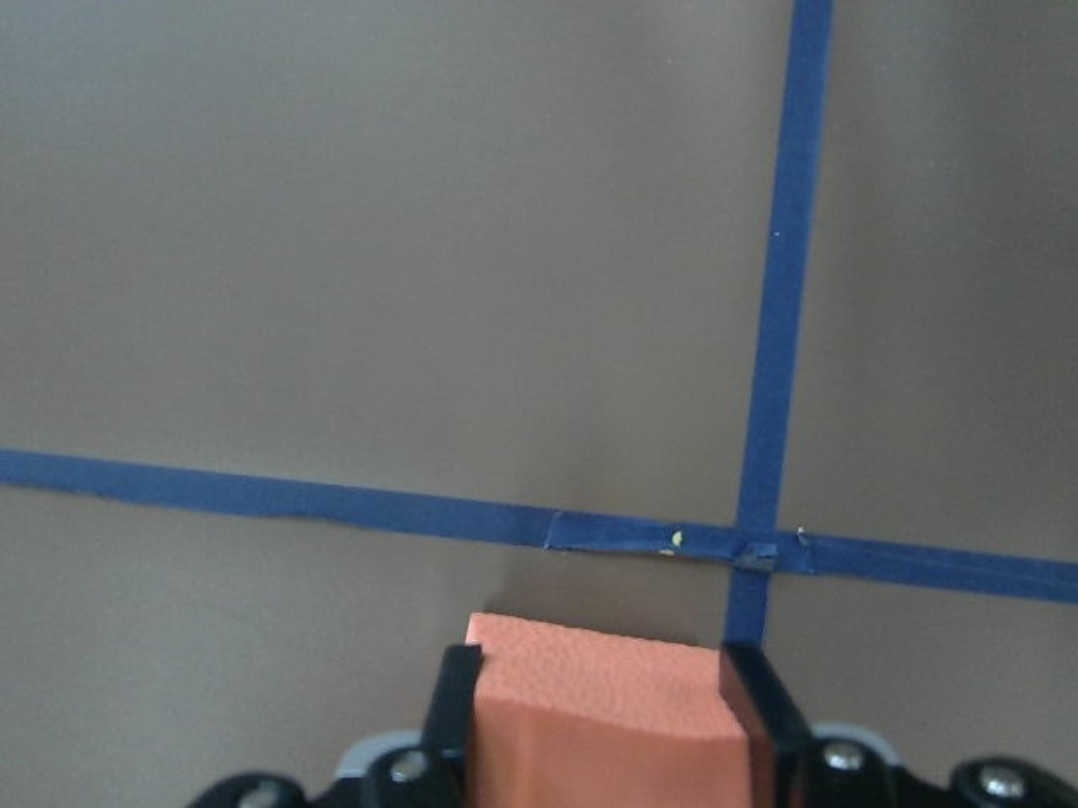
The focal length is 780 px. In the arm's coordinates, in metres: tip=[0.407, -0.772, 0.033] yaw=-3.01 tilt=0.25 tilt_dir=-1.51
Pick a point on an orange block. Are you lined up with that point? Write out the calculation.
Orange block: pixel (605, 697)
Where the gripper would land: (600, 687)
Offset right in the picture ≈ 0.000 m
Offset up in the picture ≈ 0.001 m
Picture right, in the arm's axes = (cos(yaw), sin(yaw)) = (cos(-3.01), sin(-3.01)) = (-0.991, -0.131)
Picture up, in the arm's axes = (-sin(yaw), cos(yaw)) = (0.131, -0.991)
Move = offset right × picture right + offset up × picture up = 0.000 × (-0.991, -0.131) + 0.001 × (0.131, -0.991) = (0.000, -0.001) m
Target = tip + move = (0.407, -0.772) + (0.000, -0.001) = (0.407, -0.773) m
Length of the move = √(0.000² + (-0.001)²) = 0.001 m
Lined up (within 0.02 m)? 0.001 < 0.02, so yes
